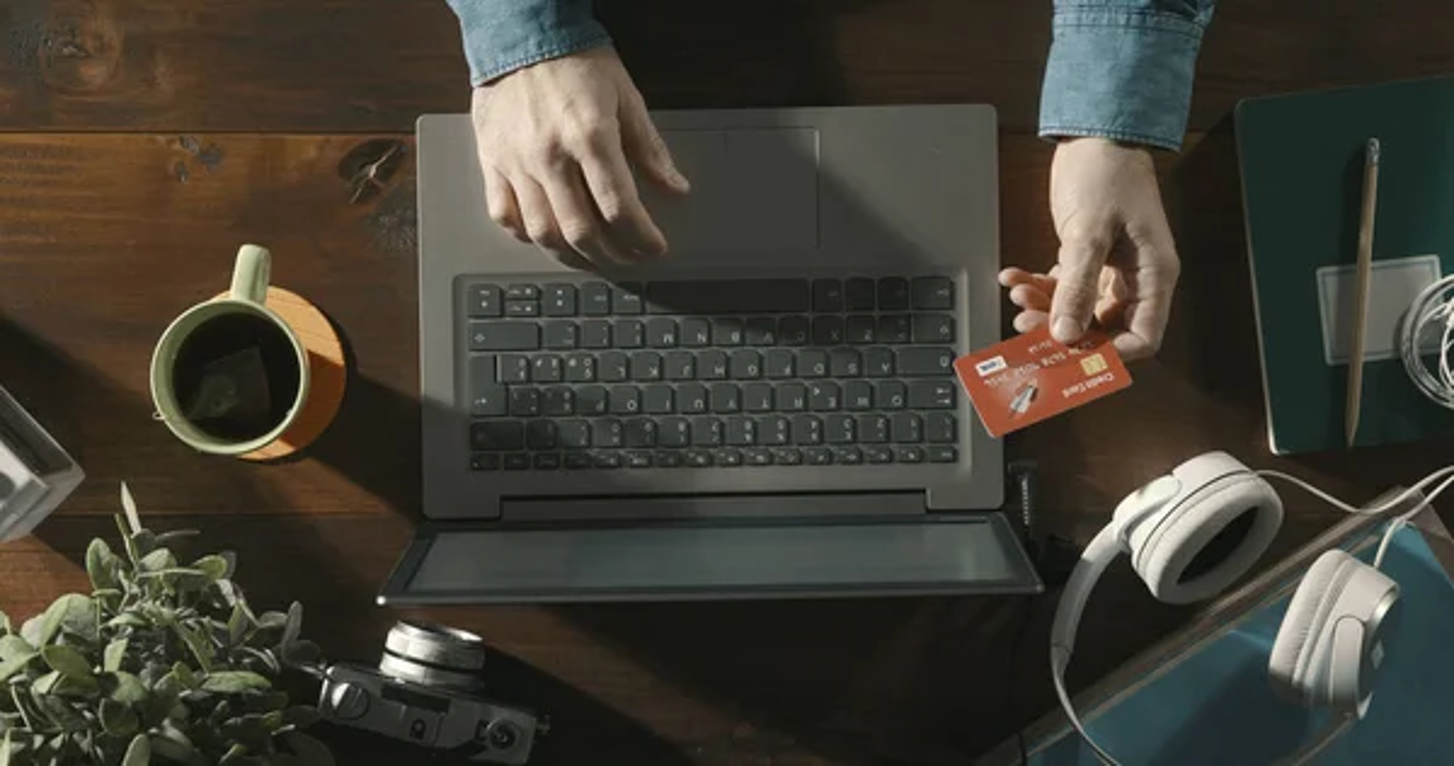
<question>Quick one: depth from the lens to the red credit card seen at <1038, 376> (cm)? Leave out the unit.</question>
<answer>99.2</answer>
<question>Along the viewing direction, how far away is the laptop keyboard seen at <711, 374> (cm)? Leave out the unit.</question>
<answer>101.9</answer>
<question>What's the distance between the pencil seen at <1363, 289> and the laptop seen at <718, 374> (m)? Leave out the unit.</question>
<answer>0.366</answer>
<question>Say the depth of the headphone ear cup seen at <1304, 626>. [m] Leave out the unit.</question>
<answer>0.957</answer>
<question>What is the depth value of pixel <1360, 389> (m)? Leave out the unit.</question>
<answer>1.054</answer>
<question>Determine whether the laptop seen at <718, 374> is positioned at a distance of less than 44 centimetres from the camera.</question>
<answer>no</answer>
